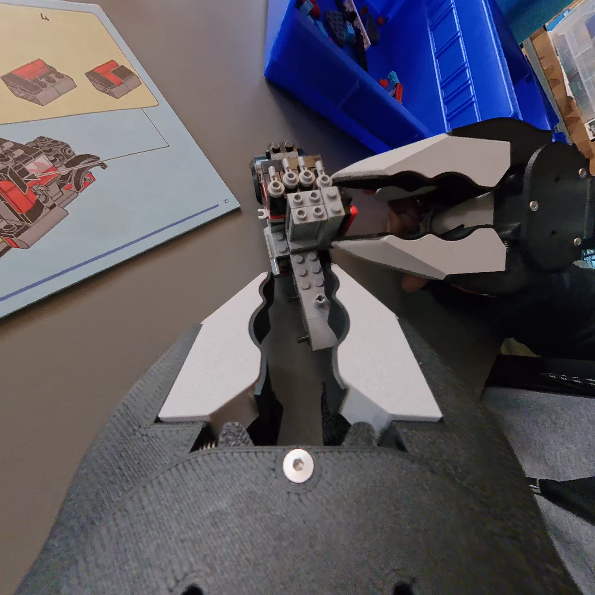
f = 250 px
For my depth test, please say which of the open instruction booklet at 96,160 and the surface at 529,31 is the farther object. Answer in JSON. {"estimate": "surface at 529,31"}
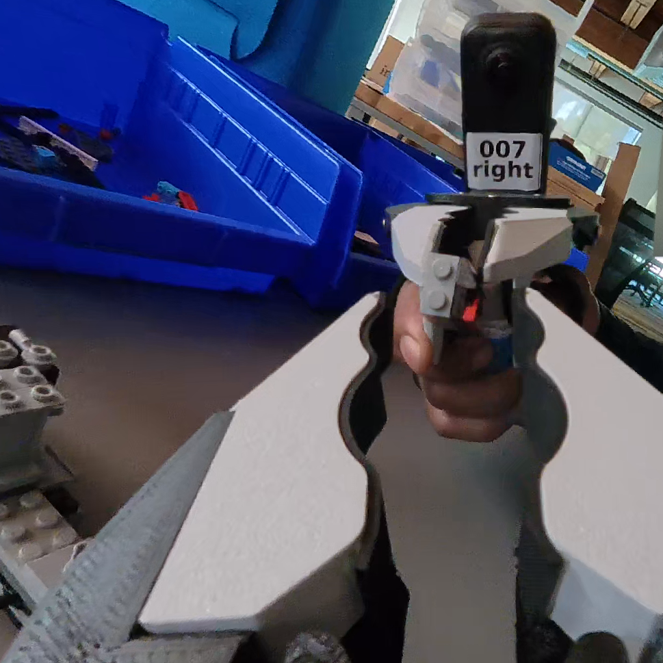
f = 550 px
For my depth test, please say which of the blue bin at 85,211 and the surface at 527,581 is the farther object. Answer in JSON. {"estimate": "blue bin at 85,211"}
